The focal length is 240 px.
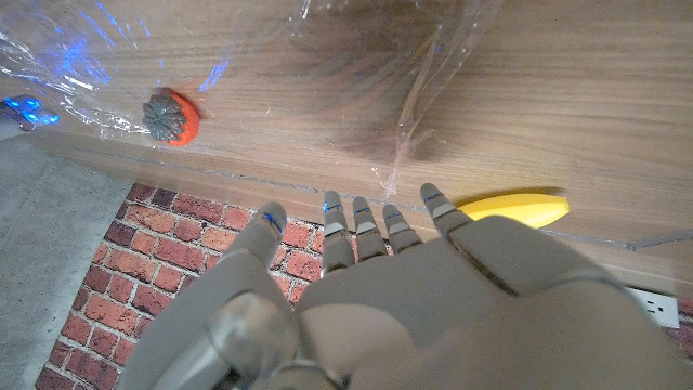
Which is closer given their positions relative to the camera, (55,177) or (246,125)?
(246,125)

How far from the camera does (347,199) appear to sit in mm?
385

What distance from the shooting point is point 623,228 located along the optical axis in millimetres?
234

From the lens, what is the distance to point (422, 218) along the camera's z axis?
37.2 centimetres

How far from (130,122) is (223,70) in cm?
23.9

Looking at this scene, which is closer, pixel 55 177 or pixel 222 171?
pixel 222 171

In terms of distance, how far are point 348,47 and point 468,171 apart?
0.147m

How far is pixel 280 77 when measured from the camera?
16.3cm

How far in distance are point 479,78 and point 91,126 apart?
52.0cm

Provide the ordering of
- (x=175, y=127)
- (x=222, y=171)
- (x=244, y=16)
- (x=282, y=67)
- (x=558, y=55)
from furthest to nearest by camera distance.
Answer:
(x=222, y=171), (x=175, y=127), (x=282, y=67), (x=244, y=16), (x=558, y=55)

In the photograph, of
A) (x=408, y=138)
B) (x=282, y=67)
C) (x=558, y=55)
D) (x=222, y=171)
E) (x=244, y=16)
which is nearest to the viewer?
(x=558, y=55)

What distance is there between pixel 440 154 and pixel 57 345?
3.854 ft

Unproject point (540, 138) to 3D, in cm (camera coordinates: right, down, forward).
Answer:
(12.8, -3.7, 15.4)

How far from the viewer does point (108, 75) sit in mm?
219

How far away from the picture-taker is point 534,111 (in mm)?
136

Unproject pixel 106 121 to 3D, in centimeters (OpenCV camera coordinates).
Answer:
(-32.6, -10.2, 33.4)

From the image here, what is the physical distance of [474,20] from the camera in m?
0.101

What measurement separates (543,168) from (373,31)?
0.160 metres

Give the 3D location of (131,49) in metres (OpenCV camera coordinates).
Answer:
(-0.154, -0.103, 0.177)

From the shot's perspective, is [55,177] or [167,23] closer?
[167,23]

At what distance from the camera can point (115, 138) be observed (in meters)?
0.399

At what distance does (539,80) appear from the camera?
0.119 meters

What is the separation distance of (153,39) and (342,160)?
0.170 m
